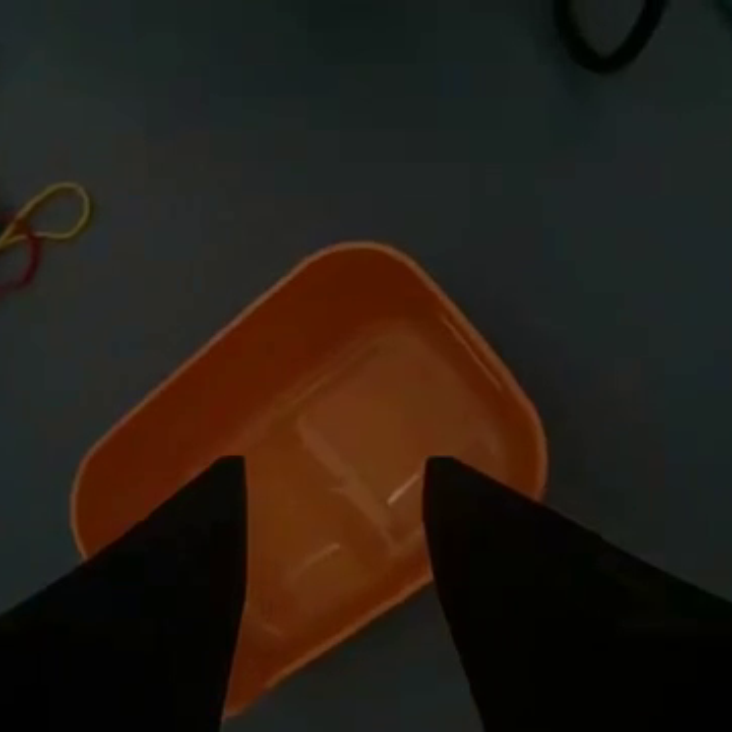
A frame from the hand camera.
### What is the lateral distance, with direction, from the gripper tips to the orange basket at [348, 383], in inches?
right by 0.6 in

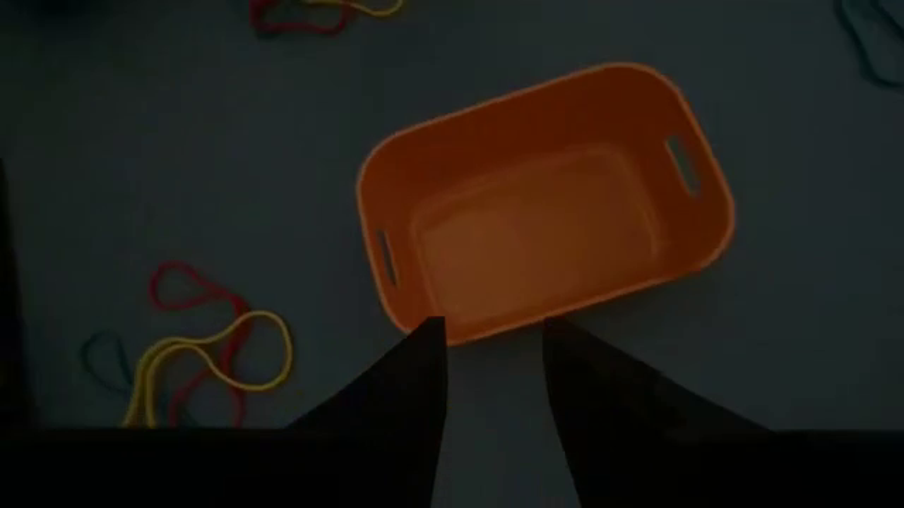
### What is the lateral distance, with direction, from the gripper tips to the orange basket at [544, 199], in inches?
right by 1.5 in

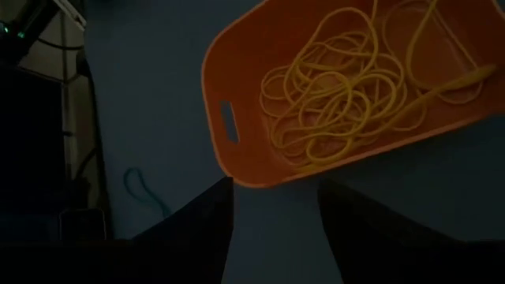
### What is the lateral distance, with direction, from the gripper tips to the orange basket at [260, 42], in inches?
left by 0.3 in

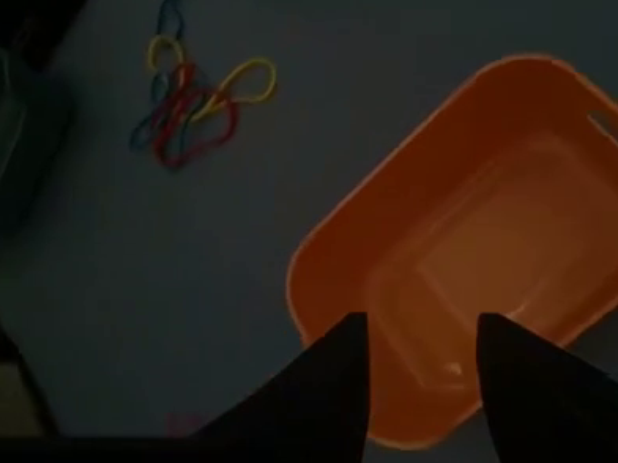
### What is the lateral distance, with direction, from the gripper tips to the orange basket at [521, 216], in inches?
right by 2.3 in

